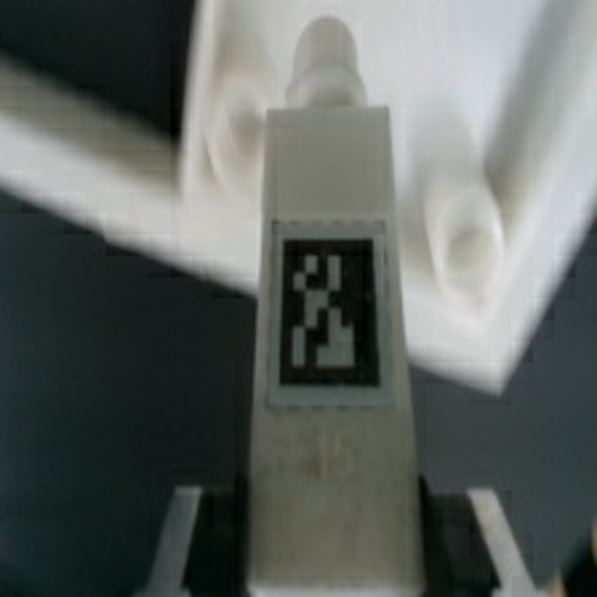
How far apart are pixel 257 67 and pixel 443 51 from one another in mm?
88

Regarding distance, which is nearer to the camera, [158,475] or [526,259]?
[526,259]

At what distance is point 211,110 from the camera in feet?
0.672

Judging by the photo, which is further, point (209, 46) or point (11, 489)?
point (11, 489)

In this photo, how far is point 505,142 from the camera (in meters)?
0.210

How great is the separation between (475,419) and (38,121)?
0.879 ft

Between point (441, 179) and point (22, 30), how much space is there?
8.27 inches

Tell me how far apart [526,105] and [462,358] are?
0.087 m

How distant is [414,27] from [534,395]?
0.518 ft

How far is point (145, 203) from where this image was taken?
0.705 ft

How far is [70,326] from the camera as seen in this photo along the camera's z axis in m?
0.261

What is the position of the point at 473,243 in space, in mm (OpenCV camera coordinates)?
(92, -15, 228)

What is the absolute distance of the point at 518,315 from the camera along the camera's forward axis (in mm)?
238

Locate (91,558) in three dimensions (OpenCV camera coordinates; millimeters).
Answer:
(-170, 120, 340)

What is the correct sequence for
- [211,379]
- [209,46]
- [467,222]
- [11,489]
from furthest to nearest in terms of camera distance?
1. [11,489]
2. [211,379]
3. [467,222]
4. [209,46]

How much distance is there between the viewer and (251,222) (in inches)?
8.57

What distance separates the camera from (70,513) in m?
0.322

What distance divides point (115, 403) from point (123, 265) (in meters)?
0.066

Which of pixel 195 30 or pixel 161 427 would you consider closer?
pixel 195 30

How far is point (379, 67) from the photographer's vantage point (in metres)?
0.200

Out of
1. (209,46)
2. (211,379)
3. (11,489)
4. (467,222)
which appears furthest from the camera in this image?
(11,489)

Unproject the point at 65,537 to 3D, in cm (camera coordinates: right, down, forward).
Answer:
(-18.7, 10.8, 33.2)

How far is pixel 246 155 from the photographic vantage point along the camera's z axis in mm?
210
